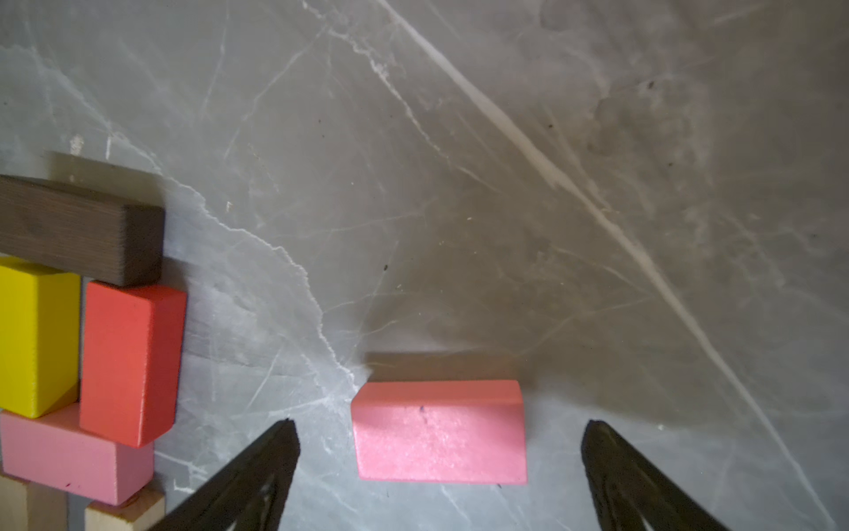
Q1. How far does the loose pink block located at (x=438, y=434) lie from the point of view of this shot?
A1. 10.3 centimeters

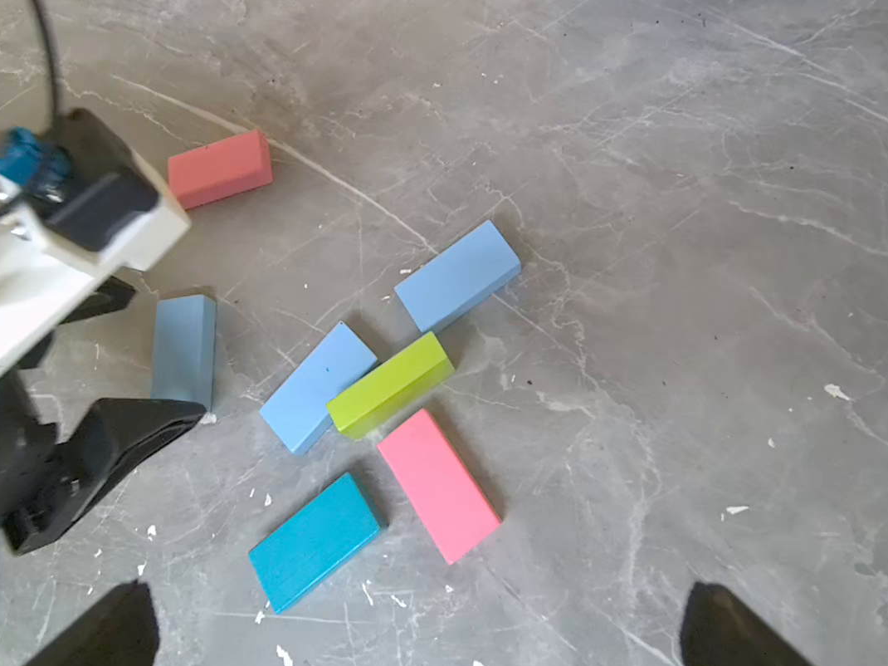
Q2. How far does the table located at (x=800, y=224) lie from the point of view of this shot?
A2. 28.0 centimeters

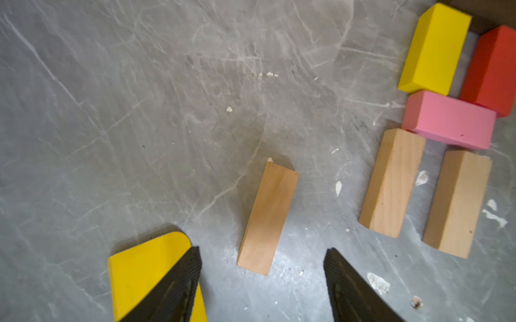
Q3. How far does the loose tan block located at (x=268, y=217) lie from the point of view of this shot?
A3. 13.1 centimeters

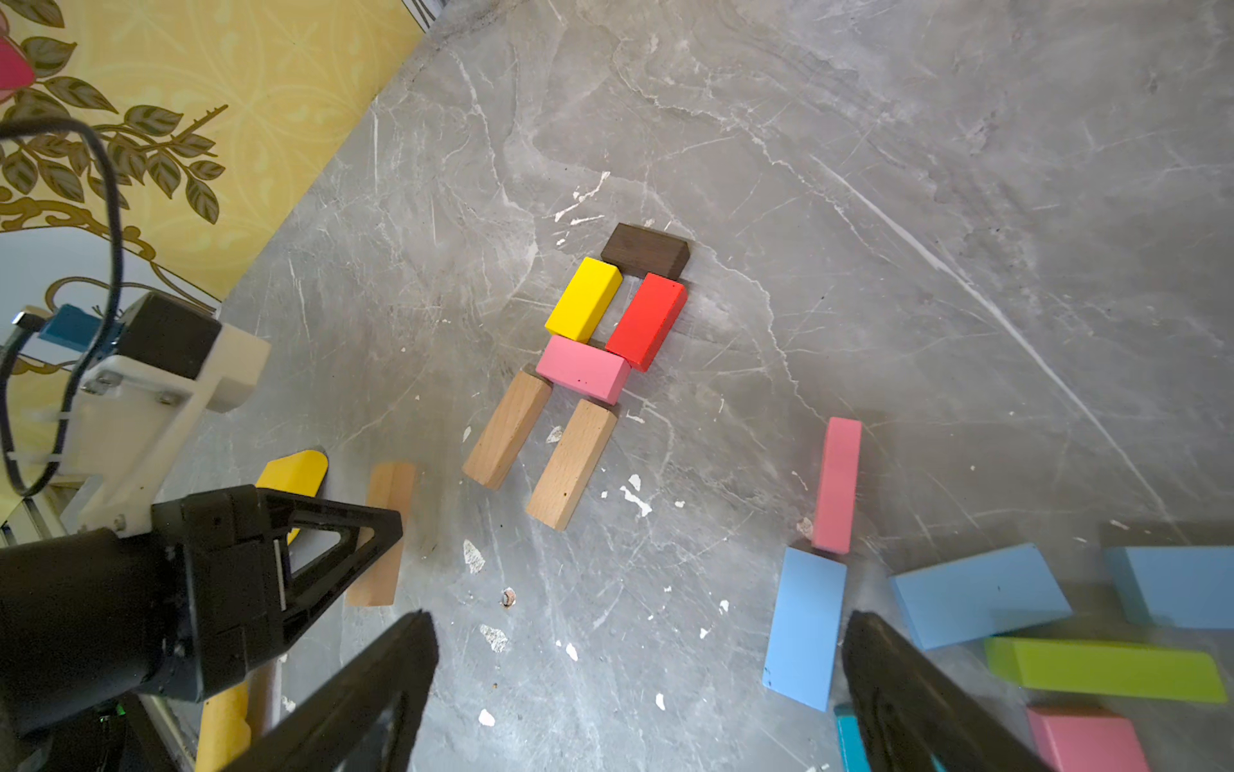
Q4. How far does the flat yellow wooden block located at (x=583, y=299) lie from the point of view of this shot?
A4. 31.1 centimeters

